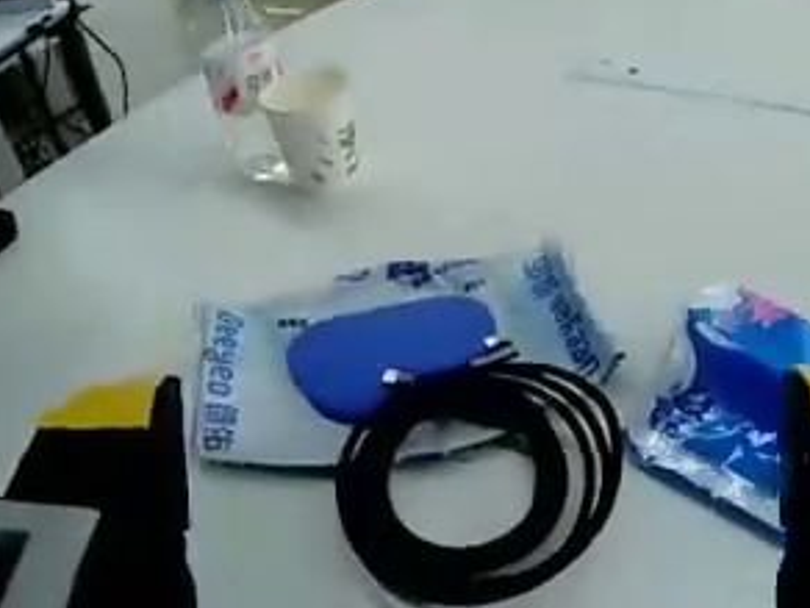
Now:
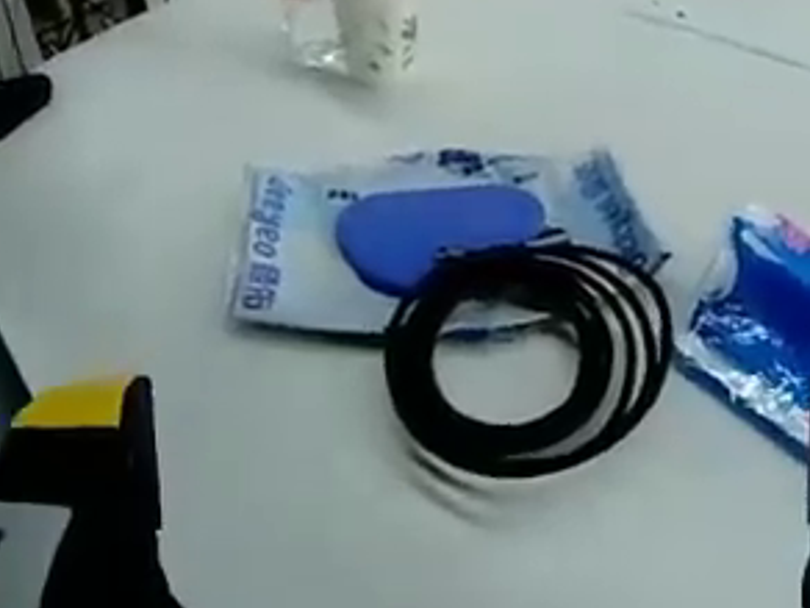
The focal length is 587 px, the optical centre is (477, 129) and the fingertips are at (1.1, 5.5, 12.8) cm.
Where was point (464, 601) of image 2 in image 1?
out of view
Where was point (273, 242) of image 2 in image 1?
[227, 380]
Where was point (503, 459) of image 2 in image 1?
[468, 581]
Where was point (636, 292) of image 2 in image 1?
[586, 402]
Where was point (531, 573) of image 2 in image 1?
out of view
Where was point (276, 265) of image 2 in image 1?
[231, 403]
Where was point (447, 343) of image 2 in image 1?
[402, 470]
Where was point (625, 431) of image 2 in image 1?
[587, 540]
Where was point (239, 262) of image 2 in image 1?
[196, 403]
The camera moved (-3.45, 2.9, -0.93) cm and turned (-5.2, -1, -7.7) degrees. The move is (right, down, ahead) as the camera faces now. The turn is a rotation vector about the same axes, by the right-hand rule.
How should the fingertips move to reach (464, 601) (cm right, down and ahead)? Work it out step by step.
In image 1: out of view, so can't triangulate
Depth ≈ 15.4 cm
Right of the camera ≈ -0.4 cm
Down from the camera ≈ 16.3 cm
Offset = (right, down, depth) − fingertips = (-0.4, 16.3, 15.4) − (1.1, 5.5, 12.8) = (-1.5, 10.8, 2.6) cm
Between the fingers? no
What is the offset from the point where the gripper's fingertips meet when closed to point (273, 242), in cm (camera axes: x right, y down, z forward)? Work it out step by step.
In image 1: (227, 380)
Lens distortion: too large to triangulate
Depth ≈ 28.4 cm
Right of the camera ≈ -10.5 cm
Down from the camera ≈ 5.8 cm
Offset = (right, down, depth) − fingertips = (-10.5, 5.8, 28.4) − (1.1, 5.5, 12.8) = (-11.6, 0.3, 15.6) cm
Between the fingers? no
